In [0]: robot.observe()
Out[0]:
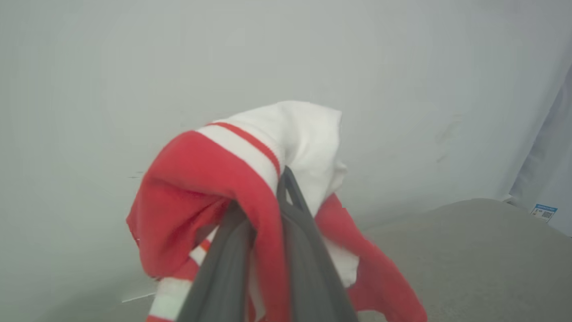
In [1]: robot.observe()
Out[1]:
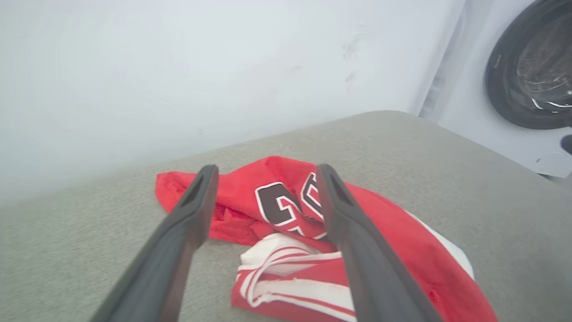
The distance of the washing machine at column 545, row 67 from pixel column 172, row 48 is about 116cm.
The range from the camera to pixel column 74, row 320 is 19cm.
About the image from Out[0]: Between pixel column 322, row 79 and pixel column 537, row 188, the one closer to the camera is pixel column 322, row 79.
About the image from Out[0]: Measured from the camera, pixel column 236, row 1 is 41cm away.
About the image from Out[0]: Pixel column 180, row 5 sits 38cm from the camera.
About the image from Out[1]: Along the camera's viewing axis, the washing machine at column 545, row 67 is 81cm out.
